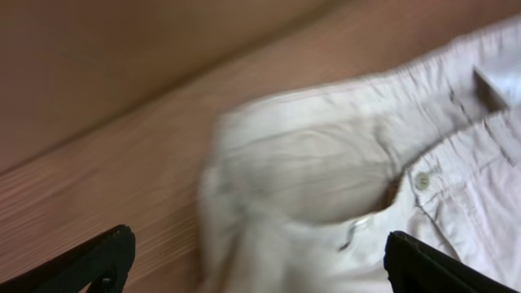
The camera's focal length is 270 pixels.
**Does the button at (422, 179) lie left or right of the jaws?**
right

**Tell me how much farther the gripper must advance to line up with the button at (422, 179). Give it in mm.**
155 millimetres

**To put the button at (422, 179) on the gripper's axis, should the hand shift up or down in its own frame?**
down

